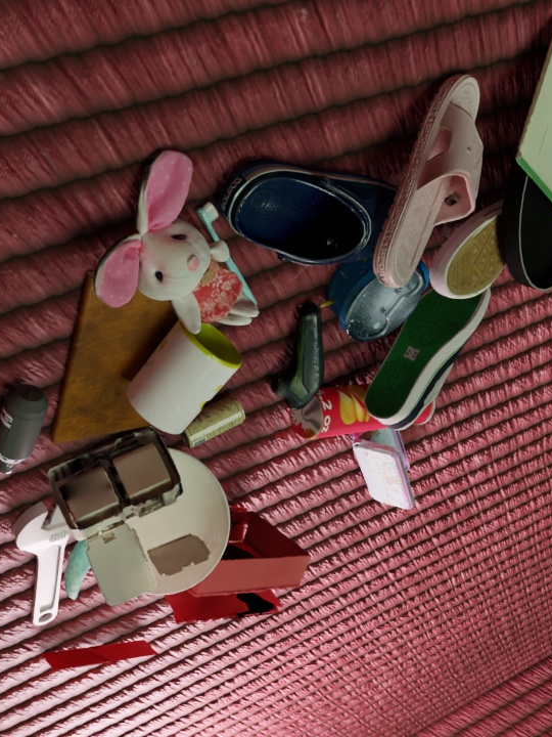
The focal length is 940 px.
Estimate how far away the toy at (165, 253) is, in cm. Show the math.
Edge pixels: (188, 158), (188, 332)
True span parallel to the image plane ≈ 16.9 cm
Span in pixels = 332 − 158 = 174 px
Distance = focal length × true span ÷ span in pixels = 940 × 16.9 ÷ 174 = 91.3 cm
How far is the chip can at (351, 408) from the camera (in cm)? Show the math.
Edge pixels: (291, 421), (433, 403)
True span parallel to the image plane ≈ 19.9 cm
Span in pixels = √((433 − 291)² + (421 − 403)²) = 143 px
Distance = focal length × true span ÷ span in pixels = 940 × 19.9 ÷ 143 = 130.8 cm
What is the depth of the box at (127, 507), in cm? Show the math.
Edge pixels: (55, 506), (227, 506)
True span parallel to the image plane ≈ 20.0 cm
Span in pixels = 227 − 55 = 172 px
Distance = focal length × true span ÷ span in pixels = 940 × 20.0 ÷ 172 = 109.3 cm
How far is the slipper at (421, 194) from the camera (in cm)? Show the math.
Edge pixels: (475, 78), (394, 288)
True span parallel to the image plane ≈ 23.8 cm
Span in pixels = √((475 − 394)² + (288 − 78)²) = 225 px
Distance = focal length × true span ÷ span in pixels = 940 × 23.8 ÷ 225 = 99.4 cm
